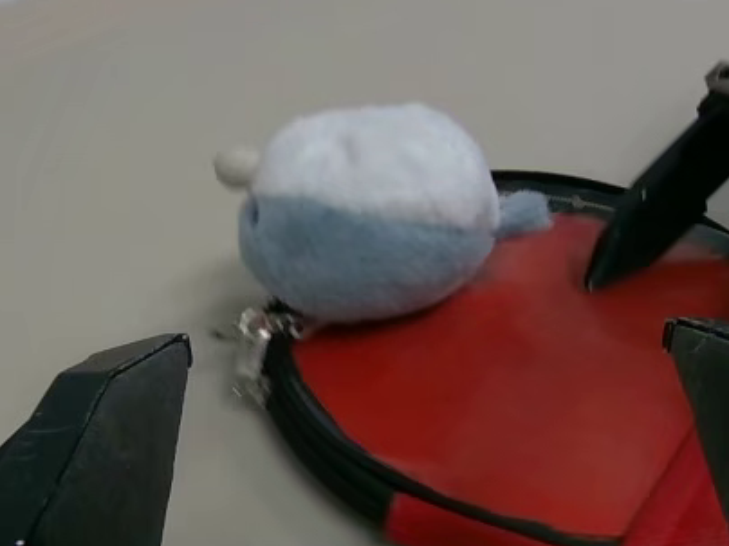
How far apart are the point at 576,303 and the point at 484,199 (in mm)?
50

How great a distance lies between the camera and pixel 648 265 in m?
0.24

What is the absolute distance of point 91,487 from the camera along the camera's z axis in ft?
0.22

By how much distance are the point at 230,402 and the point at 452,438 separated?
7.2 centimetres

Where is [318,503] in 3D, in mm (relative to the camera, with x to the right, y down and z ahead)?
(-12, 61, 189)

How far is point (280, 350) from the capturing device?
0.718 ft

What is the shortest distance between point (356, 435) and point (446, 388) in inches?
1.20

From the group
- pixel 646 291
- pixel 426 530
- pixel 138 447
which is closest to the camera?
pixel 138 447

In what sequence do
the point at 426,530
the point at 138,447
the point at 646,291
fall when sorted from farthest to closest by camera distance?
the point at 646,291
the point at 426,530
the point at 138,447

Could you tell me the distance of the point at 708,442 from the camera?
3.71 inches

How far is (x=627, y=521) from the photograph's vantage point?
16.5 cm

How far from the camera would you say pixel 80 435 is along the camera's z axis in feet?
0.22

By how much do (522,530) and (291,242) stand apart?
96 mm

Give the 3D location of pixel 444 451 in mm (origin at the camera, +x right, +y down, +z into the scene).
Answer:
(21, 47, 188)

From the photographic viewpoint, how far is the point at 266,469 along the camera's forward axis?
198 millimetres

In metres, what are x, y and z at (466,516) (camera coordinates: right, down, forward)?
(0.024, 0.058, 0.168)

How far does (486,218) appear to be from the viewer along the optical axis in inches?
8.31

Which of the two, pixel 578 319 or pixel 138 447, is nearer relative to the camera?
pixel 138 447

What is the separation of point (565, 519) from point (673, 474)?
1.21 inches

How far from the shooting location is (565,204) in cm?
27.3

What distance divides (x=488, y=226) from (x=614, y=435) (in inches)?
2.72

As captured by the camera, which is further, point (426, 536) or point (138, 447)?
point (426, 536)

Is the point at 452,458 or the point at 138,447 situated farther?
the point at 452,458
